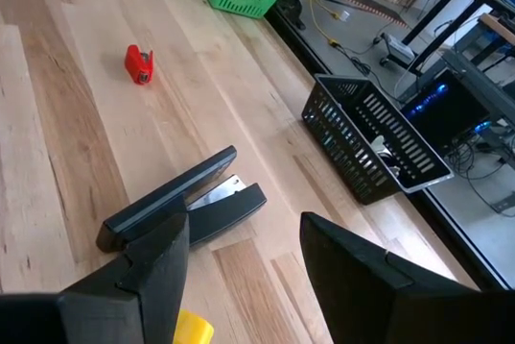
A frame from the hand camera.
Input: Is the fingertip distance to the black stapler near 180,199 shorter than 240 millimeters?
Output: yes
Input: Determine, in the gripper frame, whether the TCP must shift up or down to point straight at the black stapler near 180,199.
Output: down
